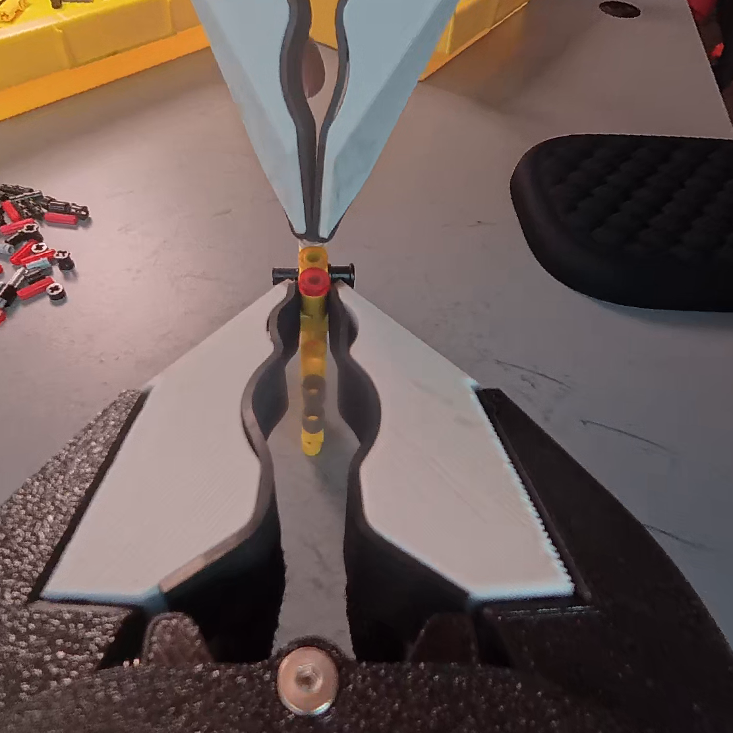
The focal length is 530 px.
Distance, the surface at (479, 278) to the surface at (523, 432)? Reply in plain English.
Going straight from the surface at (479, 278) to the surface at (523, 432) covers 18.9 centimetres.
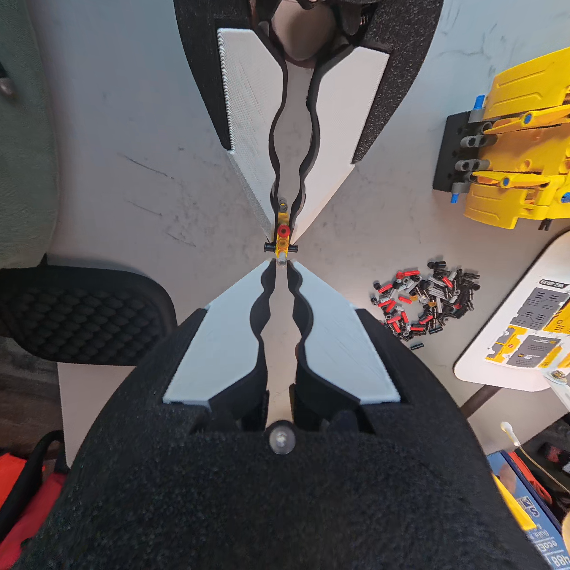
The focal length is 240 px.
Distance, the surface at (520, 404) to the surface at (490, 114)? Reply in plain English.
Going straight from the surface at (520, 404) to the surface at (490, 114) covers 43.8 centimetres.
